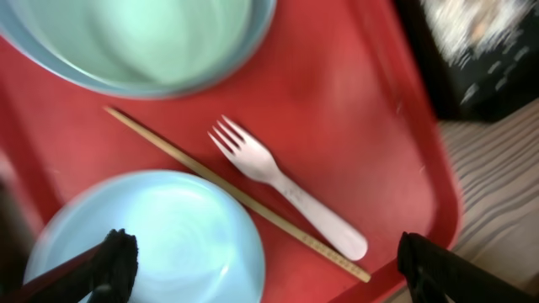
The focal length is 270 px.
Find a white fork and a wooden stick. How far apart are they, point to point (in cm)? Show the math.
White fork: pixel (286, 189), depth ≈ 20.8 cm
Wooden stick: pixel (240, 200), depth ≈ 20.3 cm
Difference across the image ≈ 3.5 cm
Depth difference = 20.8 - 20.3 = 0.5 cm
Straight-line distance = sqrt(difference across the image^2 + depth difference^2) = sqrt(3.5^2 + 0.5^2) = 3.5 cm
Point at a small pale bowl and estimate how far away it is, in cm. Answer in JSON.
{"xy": [161, 240], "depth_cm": 19.1}
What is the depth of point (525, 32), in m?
0.284
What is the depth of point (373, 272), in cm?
23.3
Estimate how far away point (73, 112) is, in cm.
18.1
